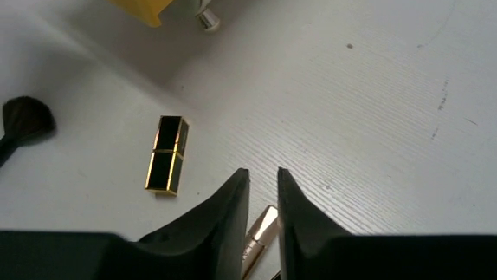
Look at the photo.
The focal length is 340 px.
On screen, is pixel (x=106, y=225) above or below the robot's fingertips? Below.
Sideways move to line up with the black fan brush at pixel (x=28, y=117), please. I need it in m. Left by 0.259 m.
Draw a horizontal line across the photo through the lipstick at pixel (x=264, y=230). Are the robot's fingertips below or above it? Above.
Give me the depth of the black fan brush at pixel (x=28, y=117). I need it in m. 0.355 m.
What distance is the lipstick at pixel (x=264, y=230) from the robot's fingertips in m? 0.152 m.
